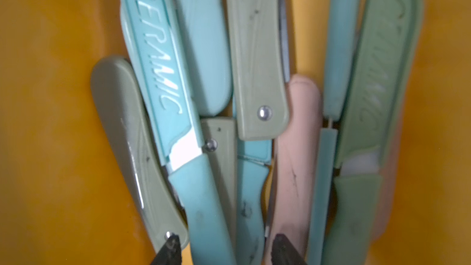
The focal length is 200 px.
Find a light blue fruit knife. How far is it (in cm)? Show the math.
Location: (150, 27)
Edges: (154, 138), (200, 126)
Apparent span = √((200 − 154)² + (138 − 126)²) = 48 px
Real span ≈ 2.0 cm
Depth = focal length × real span ÷ apparent span = 200 × 2.0 ÷ 48 = 8.3 cm
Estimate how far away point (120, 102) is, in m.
0.091
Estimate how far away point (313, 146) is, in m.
0.090
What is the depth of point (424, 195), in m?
0.090
